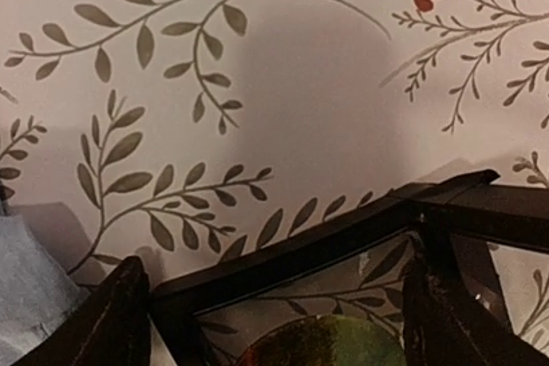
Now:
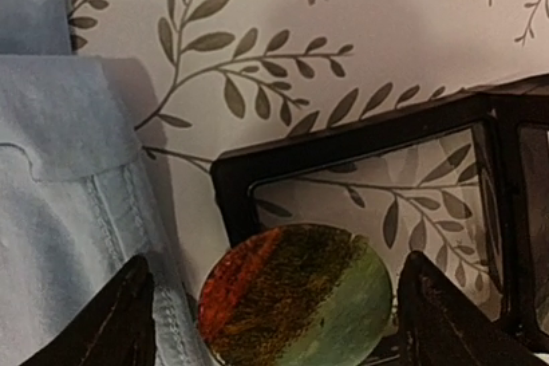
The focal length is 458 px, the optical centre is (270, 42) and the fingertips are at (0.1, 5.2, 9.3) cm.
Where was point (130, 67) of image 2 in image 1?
[59, 212]
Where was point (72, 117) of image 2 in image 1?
[10, 277]
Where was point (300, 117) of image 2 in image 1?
[229, 243]
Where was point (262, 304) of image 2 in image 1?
out of view
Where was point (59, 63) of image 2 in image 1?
out of view
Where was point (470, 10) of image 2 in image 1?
[390, 110]
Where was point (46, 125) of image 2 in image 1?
out of view
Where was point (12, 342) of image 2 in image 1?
out of view
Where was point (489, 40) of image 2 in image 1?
[414, 136]
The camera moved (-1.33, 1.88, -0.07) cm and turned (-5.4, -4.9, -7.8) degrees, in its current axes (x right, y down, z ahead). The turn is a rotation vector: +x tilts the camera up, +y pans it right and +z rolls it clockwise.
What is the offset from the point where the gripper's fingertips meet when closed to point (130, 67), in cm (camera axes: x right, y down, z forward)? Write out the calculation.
Match in image 1: (59, 212)
Lens distortion: too large to triangulate
Depth ≈ 10.3 cm
Right of the camera ≈ -3.3 cm
Down from the camera ≈ 0.6 cm
From the fingertips = (right, down, depth) - fingertips = (-3.3, 0.6, 10.3) - (0.1, 5.2, 9.3) = (-3.4, -4.6, 1.0) cm
Between the fingers? no
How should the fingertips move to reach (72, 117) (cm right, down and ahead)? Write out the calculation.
Match in image 1: (10, 277)
Lens distortion: too large to triangulate
Depth ≈ 8.3 cm
Right of the camera ≈ -3.9 cm
Down from the camera ≈ 1.5 cm
From the fingertips = (right, down, depth) - fingertips = (-3.9, 1.5, 8.3) - (0.1, 5.2, 9.3) = (-4.0, -3.7, -1.0) cm
Between the fingers? no
